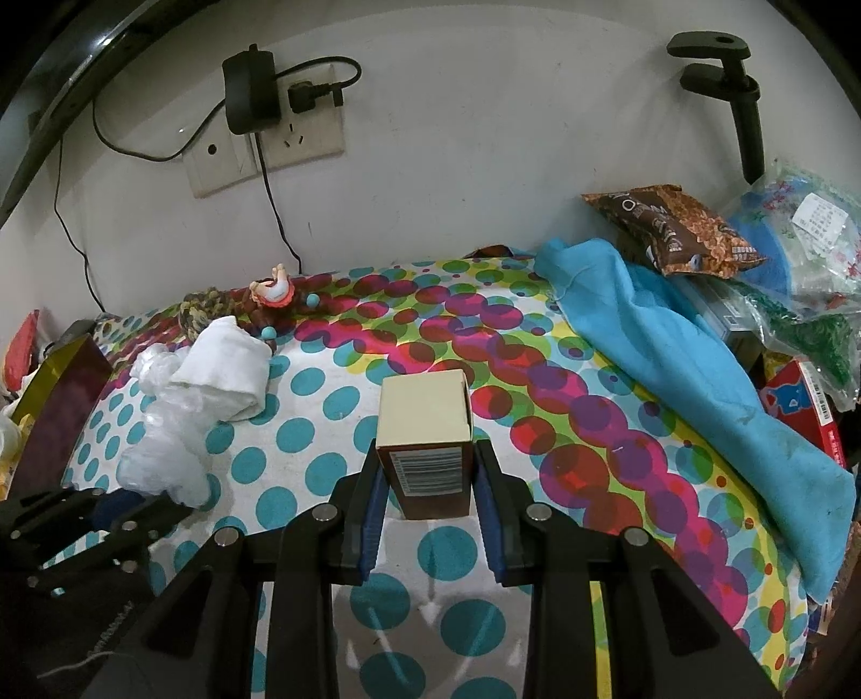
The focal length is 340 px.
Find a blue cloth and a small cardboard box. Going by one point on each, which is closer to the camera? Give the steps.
Blue cloth: at (626, 309), depth ≈ 16.5 cm
Small cardboard box: at (410, 447), depth ≈ 8.7 cm
Depths: 8.7 < 16.5
Closer to the camera: small cardboard box
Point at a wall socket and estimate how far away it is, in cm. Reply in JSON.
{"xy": [219, 158], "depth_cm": 20.5}
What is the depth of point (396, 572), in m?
0.115
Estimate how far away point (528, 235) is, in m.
0.302
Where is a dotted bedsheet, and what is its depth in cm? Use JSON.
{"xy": [596, 447], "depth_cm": 14.7}
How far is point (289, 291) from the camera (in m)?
0.221
